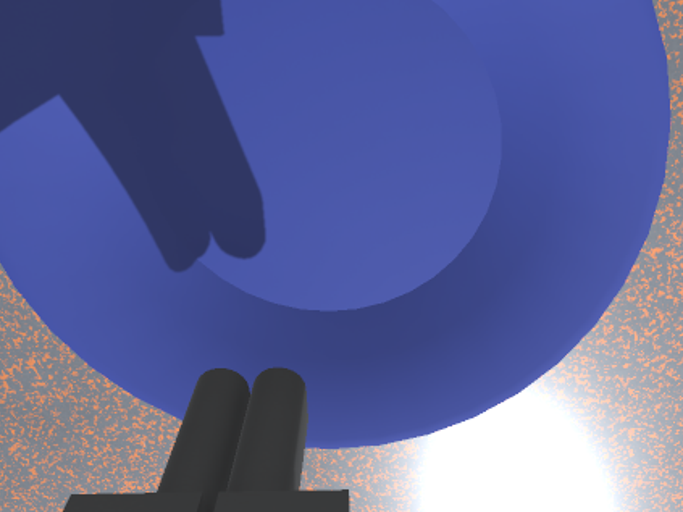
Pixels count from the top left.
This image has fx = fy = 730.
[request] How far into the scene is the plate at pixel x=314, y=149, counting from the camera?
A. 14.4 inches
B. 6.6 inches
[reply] B
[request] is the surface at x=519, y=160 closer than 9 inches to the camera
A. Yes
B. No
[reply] A
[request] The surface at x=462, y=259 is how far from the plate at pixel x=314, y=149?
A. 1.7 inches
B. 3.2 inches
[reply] A
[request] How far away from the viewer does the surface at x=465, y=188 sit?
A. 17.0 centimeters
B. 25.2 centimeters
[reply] A
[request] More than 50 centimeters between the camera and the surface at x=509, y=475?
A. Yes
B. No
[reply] B
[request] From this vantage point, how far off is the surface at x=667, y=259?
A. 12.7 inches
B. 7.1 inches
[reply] B
